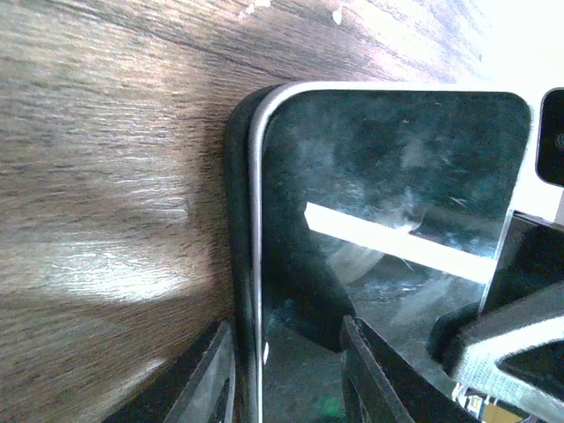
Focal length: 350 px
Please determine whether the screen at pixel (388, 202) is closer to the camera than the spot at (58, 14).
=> no
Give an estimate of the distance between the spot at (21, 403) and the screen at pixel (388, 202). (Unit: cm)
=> 9.5
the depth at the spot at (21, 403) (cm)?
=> 6.0
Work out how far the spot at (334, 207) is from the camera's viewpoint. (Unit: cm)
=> 9.3
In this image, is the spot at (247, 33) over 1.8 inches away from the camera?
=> yes
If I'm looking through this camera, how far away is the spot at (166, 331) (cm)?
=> 8.2
